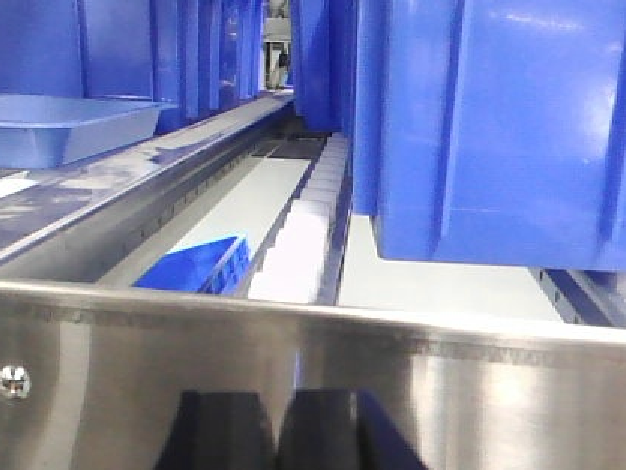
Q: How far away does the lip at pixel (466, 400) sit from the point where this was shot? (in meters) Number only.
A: 0.186
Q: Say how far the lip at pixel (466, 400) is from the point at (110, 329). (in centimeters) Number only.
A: 9.2
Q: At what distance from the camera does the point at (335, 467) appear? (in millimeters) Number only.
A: 92
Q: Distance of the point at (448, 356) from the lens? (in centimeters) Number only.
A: 18.6
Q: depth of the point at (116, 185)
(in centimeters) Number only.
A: 40.7
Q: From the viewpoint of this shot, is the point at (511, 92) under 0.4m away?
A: Yes.
